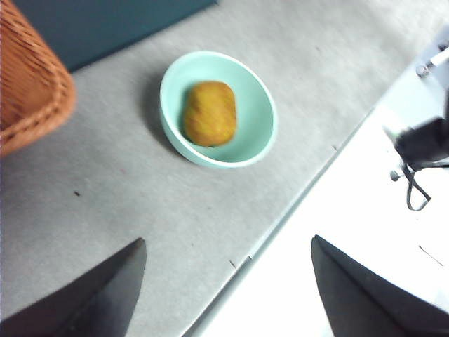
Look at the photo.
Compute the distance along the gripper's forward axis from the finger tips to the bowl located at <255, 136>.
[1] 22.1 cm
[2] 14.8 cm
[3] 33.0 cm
[1] 22.1 cm

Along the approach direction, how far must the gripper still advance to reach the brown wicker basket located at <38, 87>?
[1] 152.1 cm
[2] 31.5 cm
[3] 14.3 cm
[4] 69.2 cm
[3] 14.3 cm

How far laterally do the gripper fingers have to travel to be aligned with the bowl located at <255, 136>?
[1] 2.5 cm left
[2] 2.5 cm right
[2] 2.5 cm right

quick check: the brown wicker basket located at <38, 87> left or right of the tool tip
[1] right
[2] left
[2] left

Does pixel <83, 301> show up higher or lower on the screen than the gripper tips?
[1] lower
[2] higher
[1] lower

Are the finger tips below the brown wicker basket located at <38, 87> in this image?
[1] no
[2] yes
[2] yes

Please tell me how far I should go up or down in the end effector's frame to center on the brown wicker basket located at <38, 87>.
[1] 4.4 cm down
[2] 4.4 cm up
[2] 4.4 cm up

